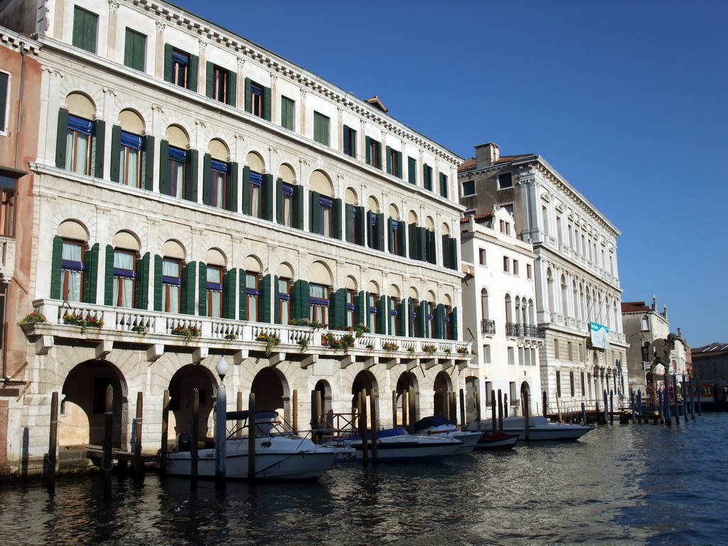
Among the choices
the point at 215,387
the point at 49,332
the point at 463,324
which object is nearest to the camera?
the point at 49,332

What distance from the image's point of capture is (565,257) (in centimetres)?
5622

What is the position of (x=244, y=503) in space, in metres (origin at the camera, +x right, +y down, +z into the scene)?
(-2.90, 5.61, 18.39)

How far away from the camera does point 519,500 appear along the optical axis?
1916 centimetres

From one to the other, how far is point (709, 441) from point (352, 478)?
21.4 metres

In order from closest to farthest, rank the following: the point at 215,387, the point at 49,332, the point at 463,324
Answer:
1. the point at 49,332
2. the point at 215,387
3. the point at 463,324

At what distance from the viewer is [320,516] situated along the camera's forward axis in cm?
1703

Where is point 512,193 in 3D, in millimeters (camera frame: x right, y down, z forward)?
(10468, -5571, 53125)

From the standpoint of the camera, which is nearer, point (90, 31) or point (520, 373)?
point (90, 31)

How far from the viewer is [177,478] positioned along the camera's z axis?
22.6 meters

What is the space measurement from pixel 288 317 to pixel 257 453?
29.0 ft

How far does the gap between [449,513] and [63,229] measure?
13940 millimetres

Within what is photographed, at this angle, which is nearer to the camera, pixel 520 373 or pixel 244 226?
pixel 244 226

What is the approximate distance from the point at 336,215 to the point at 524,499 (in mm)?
16584

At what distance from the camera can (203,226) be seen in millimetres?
26531

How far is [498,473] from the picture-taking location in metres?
24.5

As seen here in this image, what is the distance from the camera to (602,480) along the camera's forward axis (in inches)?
885

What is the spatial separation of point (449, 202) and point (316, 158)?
10.7 m

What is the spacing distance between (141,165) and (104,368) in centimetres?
687

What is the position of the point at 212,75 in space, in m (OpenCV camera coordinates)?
(-5.58, -7.26, 27.81)

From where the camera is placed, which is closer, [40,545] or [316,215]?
[40,545]

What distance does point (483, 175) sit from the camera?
179 ft

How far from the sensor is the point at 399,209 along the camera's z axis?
36875mm
